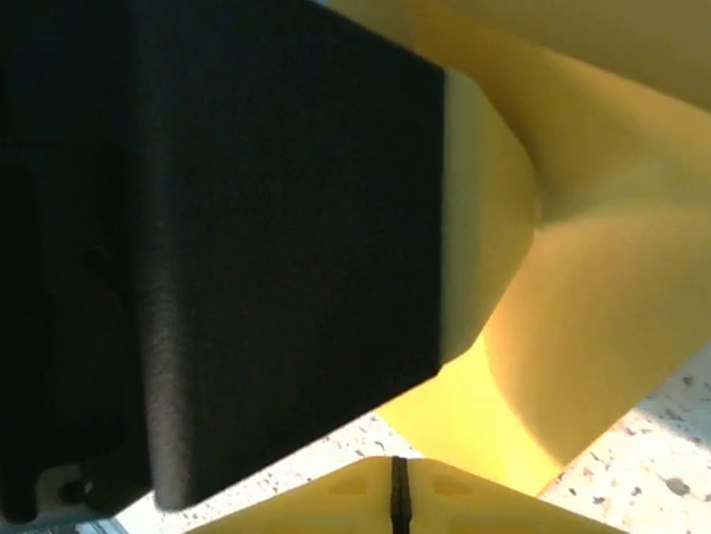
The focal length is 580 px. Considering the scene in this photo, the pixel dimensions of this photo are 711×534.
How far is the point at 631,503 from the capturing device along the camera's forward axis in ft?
0.344

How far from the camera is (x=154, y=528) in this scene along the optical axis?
0.254 meters

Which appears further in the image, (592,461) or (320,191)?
(592,461)

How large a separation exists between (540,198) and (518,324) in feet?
0.083

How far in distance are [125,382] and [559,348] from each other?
7.5 centimetres

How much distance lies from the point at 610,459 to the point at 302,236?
0.264 feet

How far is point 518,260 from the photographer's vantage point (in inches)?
3.55

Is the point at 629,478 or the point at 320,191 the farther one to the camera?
the point at 629,478

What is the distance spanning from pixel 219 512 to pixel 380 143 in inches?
7.48

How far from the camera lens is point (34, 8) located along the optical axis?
56 mm

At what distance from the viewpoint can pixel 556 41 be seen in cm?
9.2

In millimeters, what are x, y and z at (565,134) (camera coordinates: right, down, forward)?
(36, -22, 95)

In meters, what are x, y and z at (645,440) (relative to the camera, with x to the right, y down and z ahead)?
(0.052, 0.031, 0.100)

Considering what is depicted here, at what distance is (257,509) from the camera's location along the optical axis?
7.1cm

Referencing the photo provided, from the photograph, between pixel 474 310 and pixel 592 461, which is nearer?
pixel 474 310

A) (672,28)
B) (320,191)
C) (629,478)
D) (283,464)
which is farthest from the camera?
(283,464)

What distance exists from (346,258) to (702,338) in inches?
2.51

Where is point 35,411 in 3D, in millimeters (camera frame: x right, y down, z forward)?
(-34, 15, 63)

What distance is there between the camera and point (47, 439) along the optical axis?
0.064 metres

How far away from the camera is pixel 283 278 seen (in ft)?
0.197

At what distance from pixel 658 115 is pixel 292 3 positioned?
60mm

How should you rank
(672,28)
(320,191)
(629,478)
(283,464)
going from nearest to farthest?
1. (320,191)
2. (672,28)
3. (629,478)
4. (283,464)

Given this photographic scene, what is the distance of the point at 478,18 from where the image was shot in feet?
0.327
